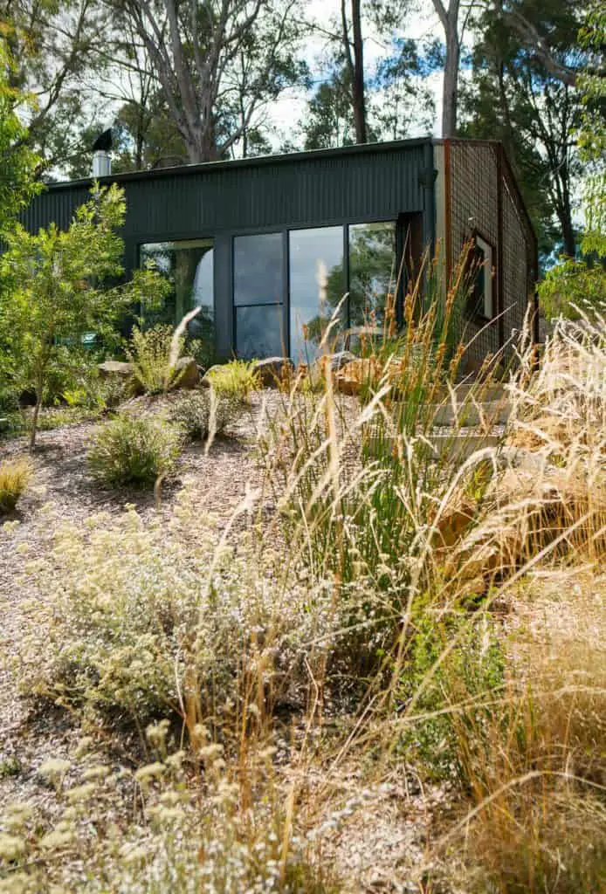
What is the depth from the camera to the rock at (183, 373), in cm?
802.3
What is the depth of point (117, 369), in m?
8.086
